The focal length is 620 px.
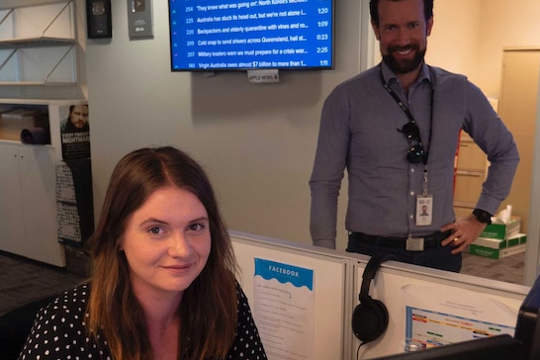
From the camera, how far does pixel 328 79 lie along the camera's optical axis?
3.46 meters

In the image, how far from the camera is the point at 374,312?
51.5 inches

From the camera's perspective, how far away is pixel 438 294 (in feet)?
4.05

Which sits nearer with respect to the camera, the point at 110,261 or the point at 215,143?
the point at 110,261

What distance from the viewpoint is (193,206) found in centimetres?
125

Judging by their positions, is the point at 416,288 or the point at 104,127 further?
the point at 104,127

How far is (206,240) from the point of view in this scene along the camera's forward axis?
126 centimetres

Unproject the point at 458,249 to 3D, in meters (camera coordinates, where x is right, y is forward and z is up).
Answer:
(0.67, 2.15, -0.25)

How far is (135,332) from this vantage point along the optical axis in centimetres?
122

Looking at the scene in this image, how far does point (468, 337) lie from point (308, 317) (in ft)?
1.27

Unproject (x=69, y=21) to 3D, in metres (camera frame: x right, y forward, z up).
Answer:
(-1.79, 5.80, 1.43)

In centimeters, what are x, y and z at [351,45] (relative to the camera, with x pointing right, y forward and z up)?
(44, 333, 73)

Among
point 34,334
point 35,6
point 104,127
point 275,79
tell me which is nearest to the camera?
point 34,334

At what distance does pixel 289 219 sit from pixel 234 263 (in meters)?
2.37

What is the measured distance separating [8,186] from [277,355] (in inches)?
183

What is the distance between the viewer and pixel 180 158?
51.2 inches

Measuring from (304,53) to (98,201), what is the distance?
243 cm

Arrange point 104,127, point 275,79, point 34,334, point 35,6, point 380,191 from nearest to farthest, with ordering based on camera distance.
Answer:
point 34,334 → point 380,191 → point 275,79 → point 104,127 → point 35,6

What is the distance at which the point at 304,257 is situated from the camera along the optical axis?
1.44 meters

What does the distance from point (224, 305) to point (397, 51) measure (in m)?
1.18

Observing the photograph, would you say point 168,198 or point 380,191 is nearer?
point 168,198

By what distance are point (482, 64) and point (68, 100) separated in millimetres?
4067

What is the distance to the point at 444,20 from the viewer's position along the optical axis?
590 cm
